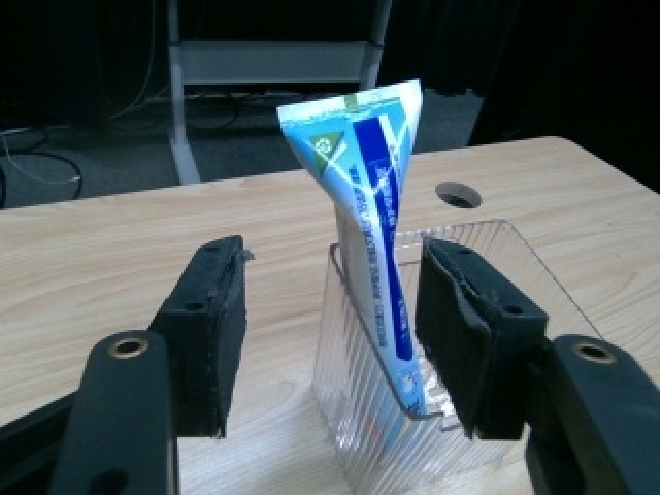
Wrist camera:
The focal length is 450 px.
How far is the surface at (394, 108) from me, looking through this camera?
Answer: approximately 0.19m
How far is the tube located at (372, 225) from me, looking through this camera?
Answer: approximately 0.18m
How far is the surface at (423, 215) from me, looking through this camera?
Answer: approximately 0.45m
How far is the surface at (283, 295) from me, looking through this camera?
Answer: approximately 0.34m
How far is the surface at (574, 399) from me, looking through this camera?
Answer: approximately 0.06m
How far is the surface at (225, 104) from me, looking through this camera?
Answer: approximately 1.95m
